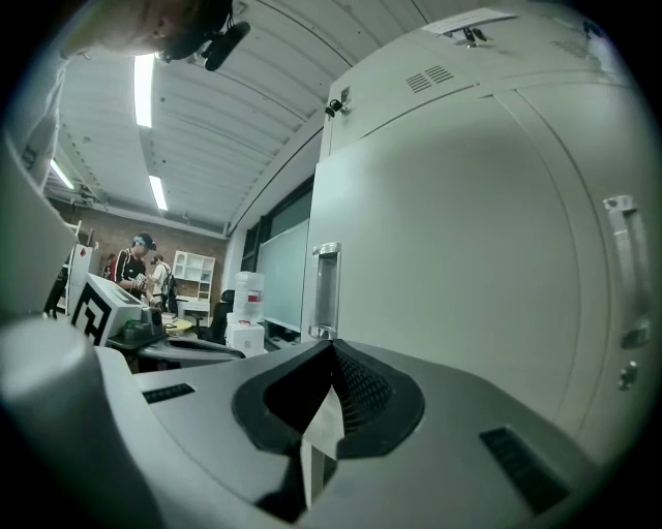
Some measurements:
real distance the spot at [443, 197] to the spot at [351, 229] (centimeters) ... 9
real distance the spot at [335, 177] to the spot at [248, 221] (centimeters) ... 349
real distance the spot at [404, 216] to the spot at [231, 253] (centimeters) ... 391
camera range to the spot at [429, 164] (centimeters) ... 12
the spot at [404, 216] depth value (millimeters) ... 131
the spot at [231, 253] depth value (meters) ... 3.25
